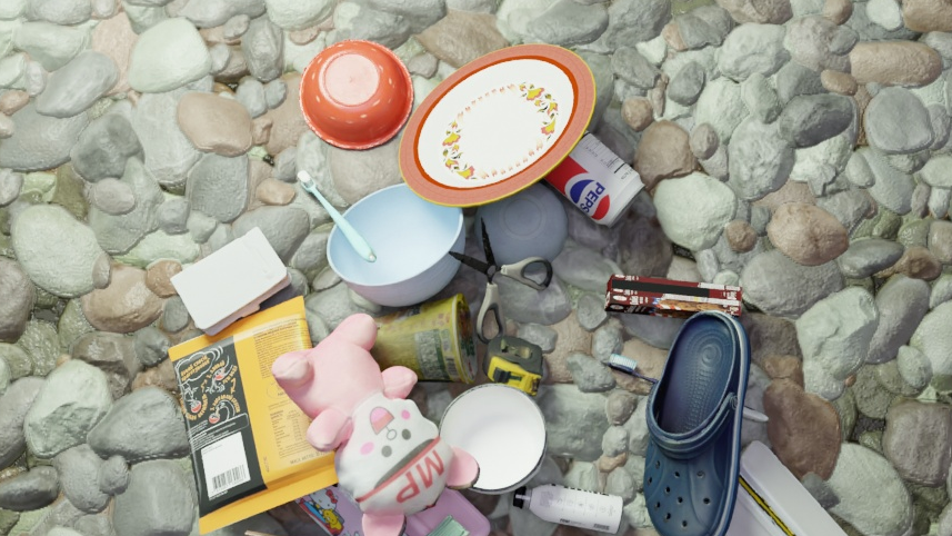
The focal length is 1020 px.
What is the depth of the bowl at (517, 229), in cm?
112.7
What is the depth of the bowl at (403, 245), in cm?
108.8
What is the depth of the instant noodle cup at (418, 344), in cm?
108.4
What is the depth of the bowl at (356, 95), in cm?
113.7
